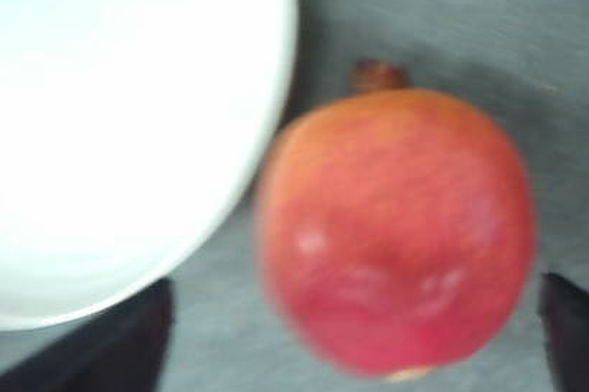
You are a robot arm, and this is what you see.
Do you know how wide the pomegranate seen at (394, 214) is?
Answer:
7.6cm
I'm trying to figure out if the white plate seen at (93, 2) or the pomegranate seen at (394, 214) is closer to the camera. Which?
Answer:
the pomegranate
